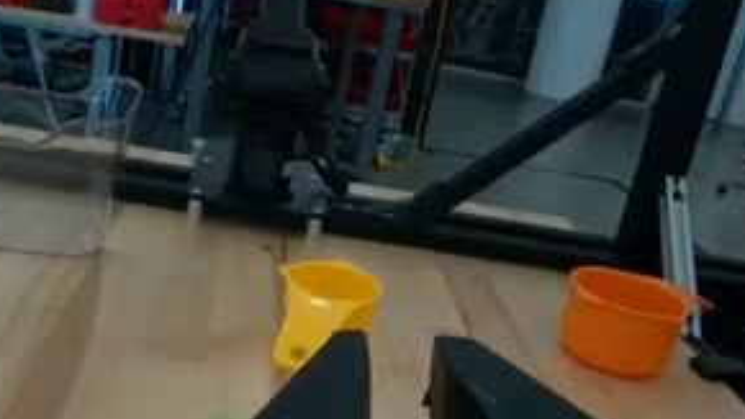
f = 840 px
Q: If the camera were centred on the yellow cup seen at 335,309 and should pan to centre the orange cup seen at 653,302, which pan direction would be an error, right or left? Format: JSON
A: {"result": "left"}
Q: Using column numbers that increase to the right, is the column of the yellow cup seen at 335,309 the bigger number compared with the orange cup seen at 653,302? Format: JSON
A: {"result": "no"}
